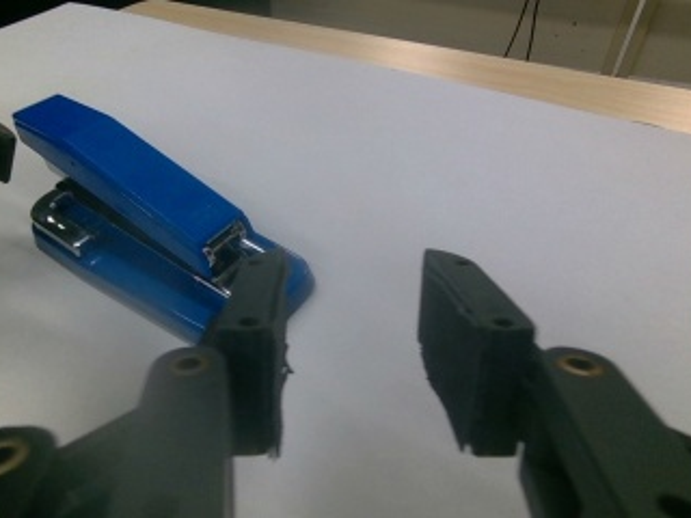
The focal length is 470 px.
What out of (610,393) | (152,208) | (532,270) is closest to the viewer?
(610,393)

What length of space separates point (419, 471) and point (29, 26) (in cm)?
52.7

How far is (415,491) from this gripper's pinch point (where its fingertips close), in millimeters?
62

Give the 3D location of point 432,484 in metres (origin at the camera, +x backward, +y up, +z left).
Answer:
(-0.131, -0.062, -0.024)

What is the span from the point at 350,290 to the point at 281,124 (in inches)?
5.36

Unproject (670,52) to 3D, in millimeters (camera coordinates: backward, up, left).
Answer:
(-1151, 485, -761)

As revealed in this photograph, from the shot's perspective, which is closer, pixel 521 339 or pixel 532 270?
pixel 521 339

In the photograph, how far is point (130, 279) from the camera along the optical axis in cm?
17.5

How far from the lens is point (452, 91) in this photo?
11.52 inches

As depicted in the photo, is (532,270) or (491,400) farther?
(532,270)

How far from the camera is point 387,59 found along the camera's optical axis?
1.268 feet

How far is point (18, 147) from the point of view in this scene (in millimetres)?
269

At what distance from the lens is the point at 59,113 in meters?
0.174

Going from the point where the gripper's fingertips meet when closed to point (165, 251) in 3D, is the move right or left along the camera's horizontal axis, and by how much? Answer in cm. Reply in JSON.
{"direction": "left", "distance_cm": 6.7}

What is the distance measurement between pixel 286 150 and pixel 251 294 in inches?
7.39

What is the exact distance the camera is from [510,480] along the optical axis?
13.1cm

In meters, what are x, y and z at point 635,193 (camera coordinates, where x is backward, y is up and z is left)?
(-0.217, 0.029, -0.128)

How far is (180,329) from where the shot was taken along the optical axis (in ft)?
0.539

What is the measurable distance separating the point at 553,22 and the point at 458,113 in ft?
3.792

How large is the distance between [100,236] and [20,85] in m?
0.242

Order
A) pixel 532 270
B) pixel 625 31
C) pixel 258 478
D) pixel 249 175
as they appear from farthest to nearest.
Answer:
pixel 625 31
pixel 249 175
pixel 532 270
pixel 258 478

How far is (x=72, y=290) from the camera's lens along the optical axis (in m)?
0.186

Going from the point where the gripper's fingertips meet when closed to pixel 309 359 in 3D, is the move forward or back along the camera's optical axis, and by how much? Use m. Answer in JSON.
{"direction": "forward", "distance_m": 0.047}

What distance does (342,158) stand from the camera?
24.6 cm

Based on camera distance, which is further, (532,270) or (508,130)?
(508,130)

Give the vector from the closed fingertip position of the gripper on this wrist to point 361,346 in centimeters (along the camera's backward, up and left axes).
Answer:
(-5.1, -2.4, -0.5)

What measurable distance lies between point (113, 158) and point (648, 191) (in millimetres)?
225
